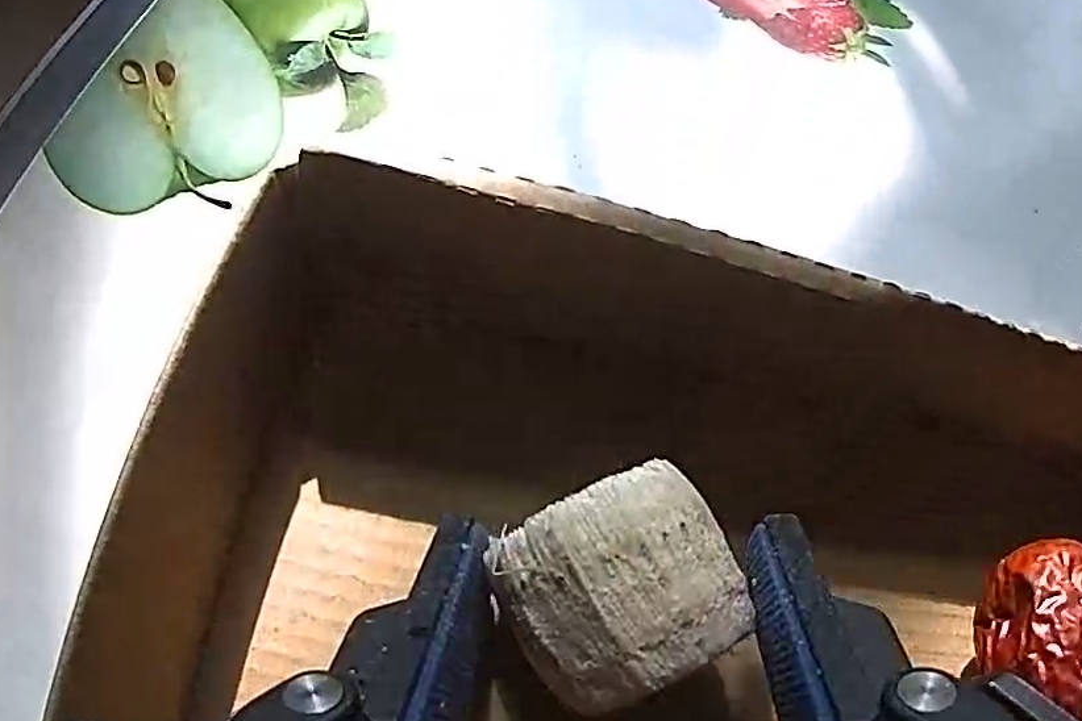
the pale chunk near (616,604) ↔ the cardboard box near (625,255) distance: 5.5 cm.
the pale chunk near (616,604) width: 3.4 cm.
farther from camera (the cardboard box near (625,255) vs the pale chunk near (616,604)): The cardboard box.
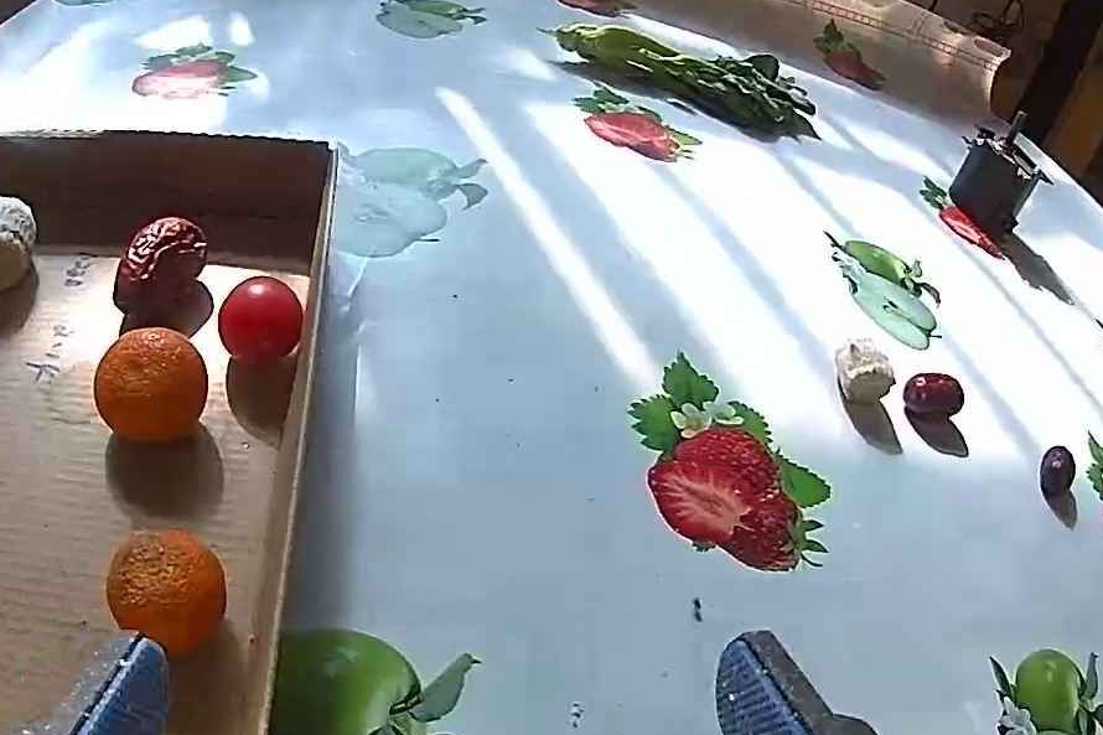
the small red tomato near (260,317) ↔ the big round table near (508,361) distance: 9.3 cm.
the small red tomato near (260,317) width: 2.8 cm.
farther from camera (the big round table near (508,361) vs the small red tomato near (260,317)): The big round table.
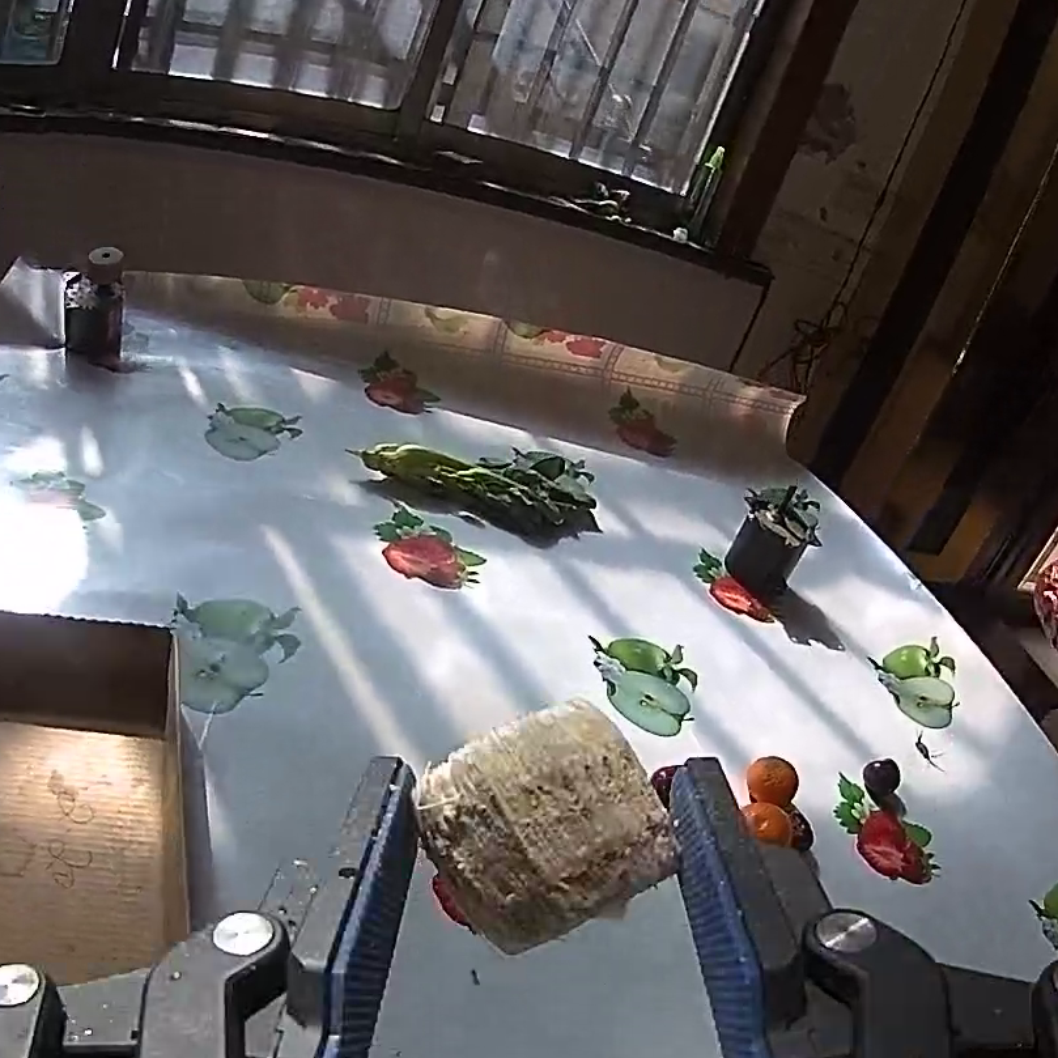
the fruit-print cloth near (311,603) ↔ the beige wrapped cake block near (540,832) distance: 40.6 cm.
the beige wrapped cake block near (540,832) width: 3.3 cm.
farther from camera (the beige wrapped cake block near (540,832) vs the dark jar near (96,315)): The dark jar.
